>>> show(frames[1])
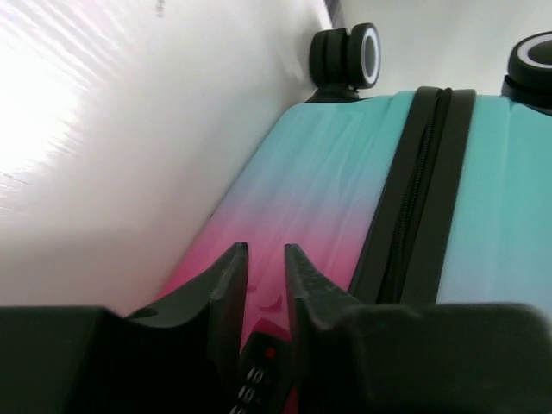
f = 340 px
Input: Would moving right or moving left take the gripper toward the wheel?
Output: right
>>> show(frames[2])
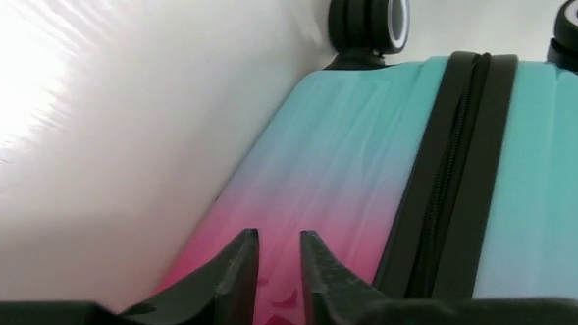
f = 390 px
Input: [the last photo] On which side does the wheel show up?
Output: right
